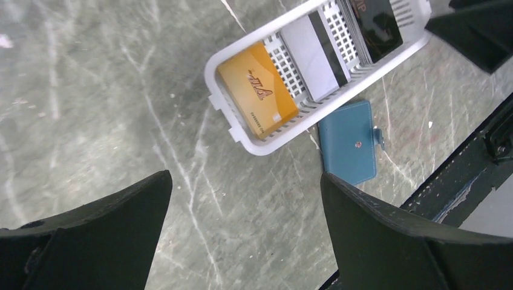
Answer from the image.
Working up from the photo's lower edge, would the yellow-gold card located at (250,75) be met sooner than the black card located at (372,11)? Answer in JSON. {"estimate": "yes"}
To decrease the gap between the black card located at (372,11) and the yellow-gold card located at (250,75) by moving only the black card located at (372,11), do I sweep it right or left in the image? Answer in JSON. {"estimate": "left"}
In a list sorted by increasing x-coordinate, would an object exactly at the image centre come before or after the black card located at (372,11)? Answer in JSON. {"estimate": "before"}
In image coordinates where y increases downward, which object has the bigger y value: the black card located at (372,11) or the yellow-gold card located at (250,75)? Answer in JSON. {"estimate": "the yellow-gold card"}
